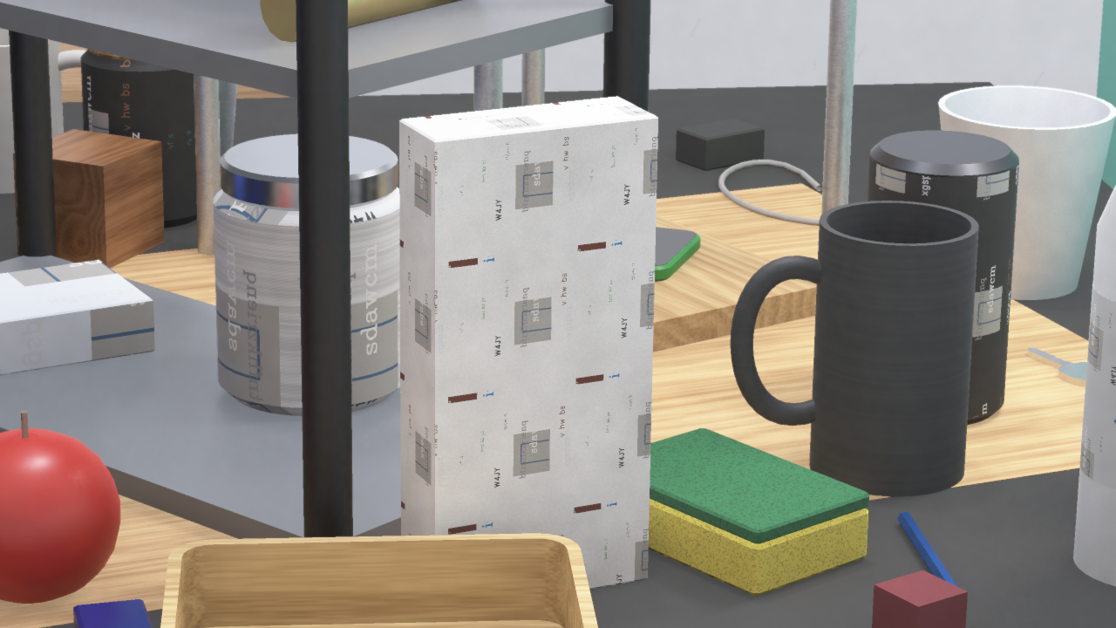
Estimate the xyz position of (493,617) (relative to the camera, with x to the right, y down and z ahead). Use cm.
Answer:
(-2.4, 11.4, 113.2)

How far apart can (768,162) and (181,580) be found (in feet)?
2.42

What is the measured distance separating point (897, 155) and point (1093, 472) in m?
0.20

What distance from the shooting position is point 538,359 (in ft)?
3.70

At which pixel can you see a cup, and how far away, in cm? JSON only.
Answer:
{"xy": [1044, 174], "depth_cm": 149.3}

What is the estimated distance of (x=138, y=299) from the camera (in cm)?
138.8

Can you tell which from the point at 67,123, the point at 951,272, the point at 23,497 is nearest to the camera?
the point at 23,497

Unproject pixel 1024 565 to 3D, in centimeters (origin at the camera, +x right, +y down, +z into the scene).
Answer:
(18.6, 10.0, 119.7)

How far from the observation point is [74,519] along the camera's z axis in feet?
3.68

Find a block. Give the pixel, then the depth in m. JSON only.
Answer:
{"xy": [719, 144], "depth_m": 1.751}

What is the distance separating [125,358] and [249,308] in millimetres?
109

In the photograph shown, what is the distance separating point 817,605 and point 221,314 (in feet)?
1.04

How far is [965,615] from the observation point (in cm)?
111.3

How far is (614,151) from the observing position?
1116 mm

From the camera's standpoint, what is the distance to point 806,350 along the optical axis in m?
1.45

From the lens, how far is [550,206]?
1111 mm

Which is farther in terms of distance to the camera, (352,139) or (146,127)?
(146,127)

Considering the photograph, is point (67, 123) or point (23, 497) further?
point (67, 123)

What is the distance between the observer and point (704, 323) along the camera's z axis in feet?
4.77
